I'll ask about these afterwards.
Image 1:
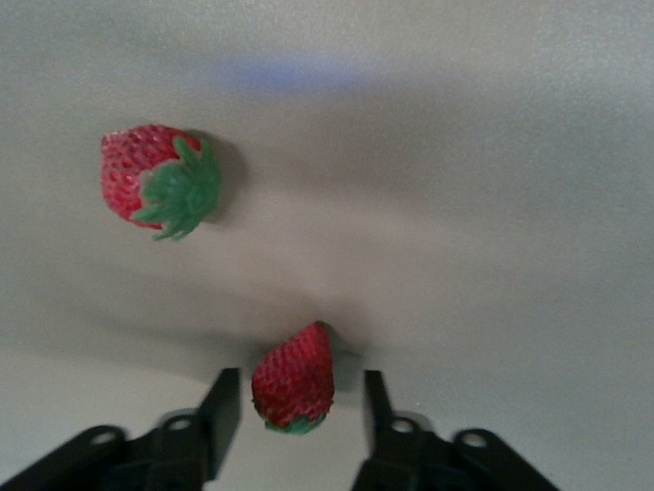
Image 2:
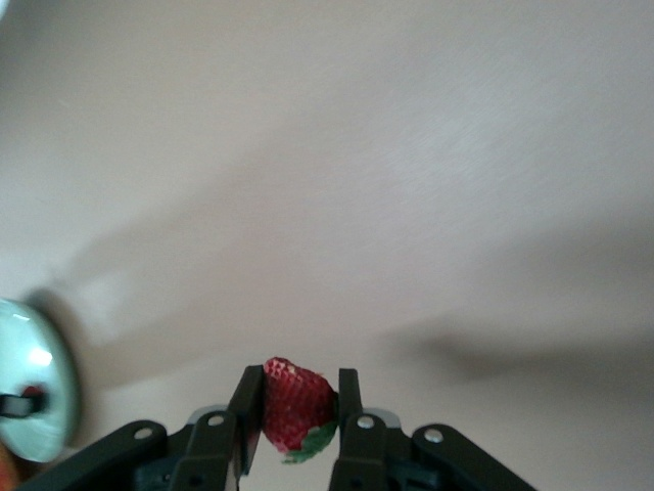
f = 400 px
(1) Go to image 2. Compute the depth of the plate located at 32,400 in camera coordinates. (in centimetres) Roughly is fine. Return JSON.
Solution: {"result_cm": 45}
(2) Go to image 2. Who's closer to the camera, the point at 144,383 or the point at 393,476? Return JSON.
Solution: {"result": "point at 393,476"}
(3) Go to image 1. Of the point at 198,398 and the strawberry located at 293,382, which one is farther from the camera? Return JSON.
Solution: {"result": "point at 198,398"}
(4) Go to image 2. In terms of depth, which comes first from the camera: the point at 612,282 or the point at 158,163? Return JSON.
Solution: {"result": "point at 612,282"}
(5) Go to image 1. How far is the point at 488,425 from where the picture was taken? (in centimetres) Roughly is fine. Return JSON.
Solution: {"result_cm": 17}
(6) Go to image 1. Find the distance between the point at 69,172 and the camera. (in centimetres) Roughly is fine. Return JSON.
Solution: {"result_cm": 13}
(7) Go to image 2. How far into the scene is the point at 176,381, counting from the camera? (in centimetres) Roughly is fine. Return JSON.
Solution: {"result_cm": 36}
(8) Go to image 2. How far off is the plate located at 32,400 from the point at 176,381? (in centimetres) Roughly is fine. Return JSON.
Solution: {"result_cm": 22}
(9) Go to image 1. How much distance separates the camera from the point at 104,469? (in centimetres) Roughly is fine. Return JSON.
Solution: {"result_cm": 10}
